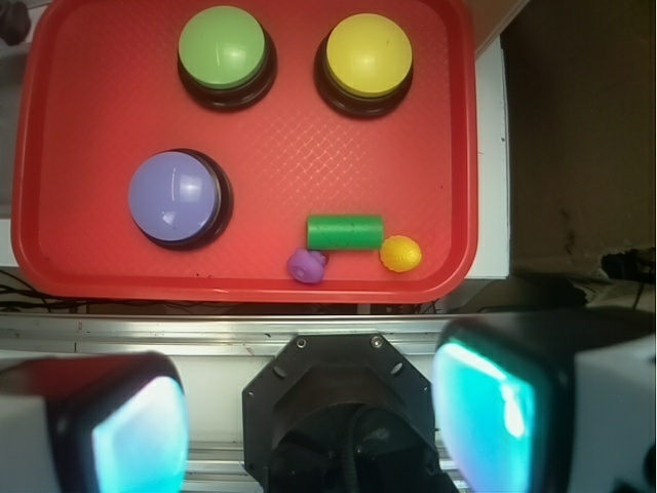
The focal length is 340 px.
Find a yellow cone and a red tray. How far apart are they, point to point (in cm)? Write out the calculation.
Yellow cone: at (399, 253), depth ~ 27.1 cm
Red tray: at (91, 135), depth ~ 29.7 cm
Offset across the image ~ 29.2 cm
Depth offset = 29.7 - 27.1 = 2.6 cm
Straight-line distance = sqrt(offset across the image**2 + depth offset**2) = sqrt(29.2**2 + 2.6**2) = 29.3 cm
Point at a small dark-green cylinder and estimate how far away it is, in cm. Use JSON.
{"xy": [345, 231], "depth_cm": 27.1}
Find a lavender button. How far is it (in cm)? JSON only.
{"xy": [177, 196], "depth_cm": 26.7}
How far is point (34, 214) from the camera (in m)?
0.292
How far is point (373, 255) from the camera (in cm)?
30.1
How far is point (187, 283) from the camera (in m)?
0.291
